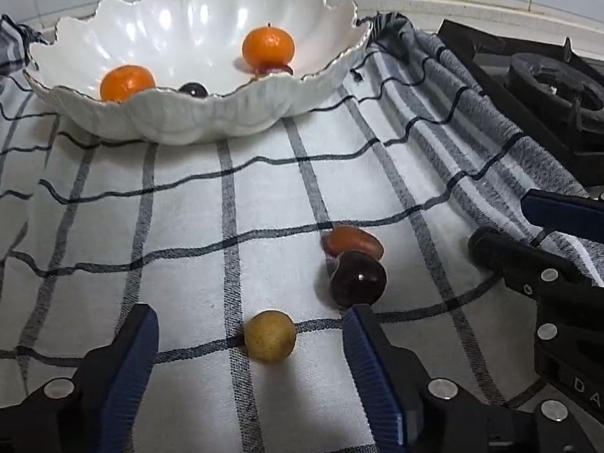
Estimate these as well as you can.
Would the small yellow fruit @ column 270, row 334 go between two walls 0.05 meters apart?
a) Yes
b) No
a
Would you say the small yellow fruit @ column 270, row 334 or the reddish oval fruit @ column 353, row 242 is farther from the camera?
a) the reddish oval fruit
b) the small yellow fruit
a
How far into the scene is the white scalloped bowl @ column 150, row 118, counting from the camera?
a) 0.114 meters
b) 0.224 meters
b
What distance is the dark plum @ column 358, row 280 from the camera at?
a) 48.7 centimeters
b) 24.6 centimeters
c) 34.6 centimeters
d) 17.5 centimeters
d
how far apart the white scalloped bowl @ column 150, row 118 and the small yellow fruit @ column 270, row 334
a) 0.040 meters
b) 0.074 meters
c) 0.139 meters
c
